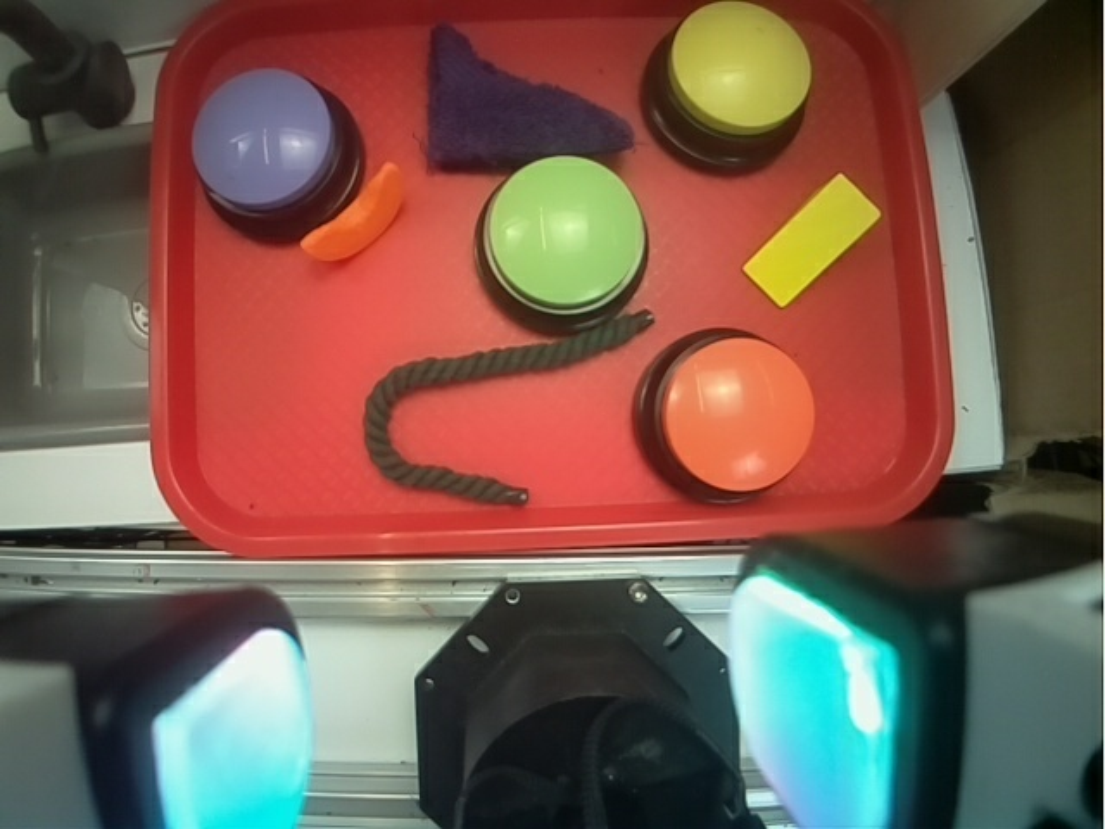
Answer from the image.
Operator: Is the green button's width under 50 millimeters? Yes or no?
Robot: No.
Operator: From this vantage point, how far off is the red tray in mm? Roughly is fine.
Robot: Around 293 millimeters.
